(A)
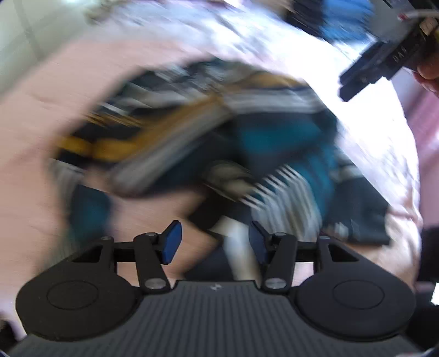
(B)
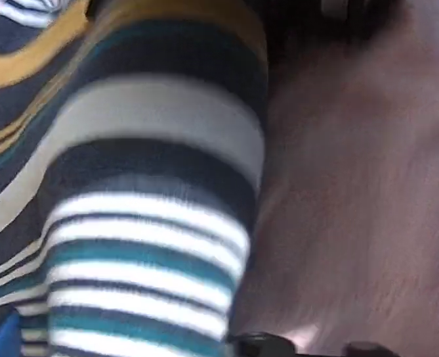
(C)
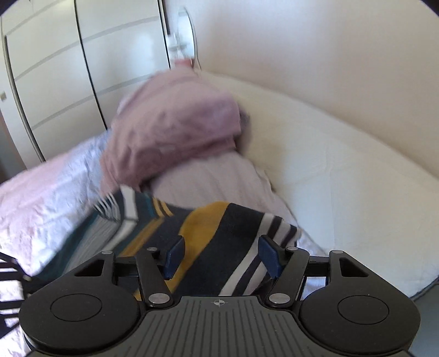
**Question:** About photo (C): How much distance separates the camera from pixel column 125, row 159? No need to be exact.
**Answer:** ~55 centimetres.

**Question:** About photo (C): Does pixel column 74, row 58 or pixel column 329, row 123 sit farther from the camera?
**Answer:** Pixel column 74, row 58.

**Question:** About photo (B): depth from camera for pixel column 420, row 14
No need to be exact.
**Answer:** ~18 centimetres.

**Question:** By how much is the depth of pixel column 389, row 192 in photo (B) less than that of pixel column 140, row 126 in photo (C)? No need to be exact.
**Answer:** 40 centimetres.

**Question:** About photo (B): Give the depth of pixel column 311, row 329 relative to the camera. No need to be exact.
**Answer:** ~15 centimetres.

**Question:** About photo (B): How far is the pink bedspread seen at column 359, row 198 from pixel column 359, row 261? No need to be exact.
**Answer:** ~2 centimetres.

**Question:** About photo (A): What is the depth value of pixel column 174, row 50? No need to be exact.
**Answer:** ~51 centimetres.

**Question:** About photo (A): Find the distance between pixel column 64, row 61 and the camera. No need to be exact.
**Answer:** ~57 centimetres.

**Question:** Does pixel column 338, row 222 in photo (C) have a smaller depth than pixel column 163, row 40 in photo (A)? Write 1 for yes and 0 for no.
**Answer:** 1

